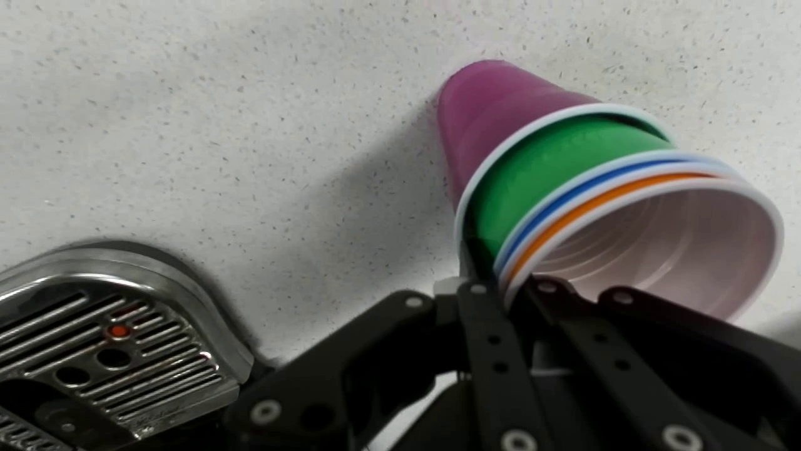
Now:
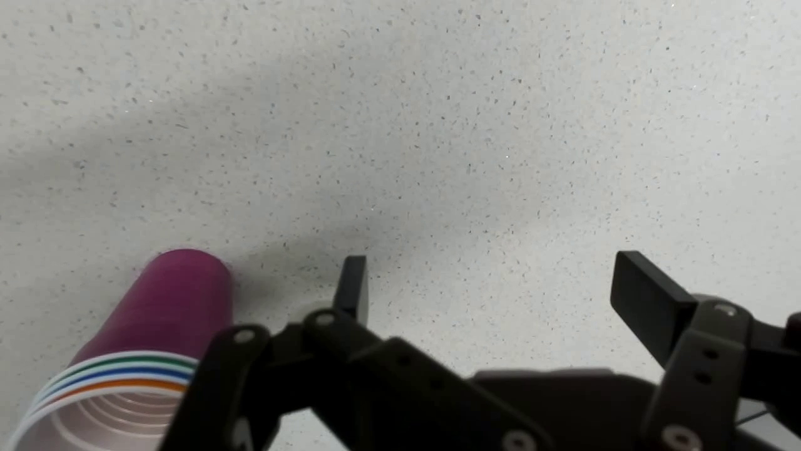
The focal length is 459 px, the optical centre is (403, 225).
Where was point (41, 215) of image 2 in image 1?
[335, 49]
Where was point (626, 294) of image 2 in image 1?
on the gripper
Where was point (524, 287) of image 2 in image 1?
out of view
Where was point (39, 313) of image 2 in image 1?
[338, 170]
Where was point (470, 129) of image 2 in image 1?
out of view
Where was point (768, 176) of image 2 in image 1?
out of view
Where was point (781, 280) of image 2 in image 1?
out of view
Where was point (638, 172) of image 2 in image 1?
out of view
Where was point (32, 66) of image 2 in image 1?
out of view
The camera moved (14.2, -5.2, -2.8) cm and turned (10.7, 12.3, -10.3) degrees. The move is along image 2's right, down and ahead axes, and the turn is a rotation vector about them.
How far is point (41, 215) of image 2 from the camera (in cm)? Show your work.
In image 1: (335, 49)
Lens distortion: small
Corrected for the turn = (335, 49) rotated by (-10.7, -12.3, 10.3) degrees = (262, 118)
Parallax in x = 262 - 41 = 221 px
Pixels from centre = 262 - 403 = -141 px
Depth = (focal length · move right - pixels from centre · move ahead) / parallax = (459 · 14.2 - (-141) · (-2.8)) / 221 = (6517.8 - 394.8) / 221 = 6123 / 221 = 27.7 cm
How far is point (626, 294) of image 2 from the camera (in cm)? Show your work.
In image 1: it moves with the camera, so can't triangulate
Estimated depth ≈ 15.1 cm
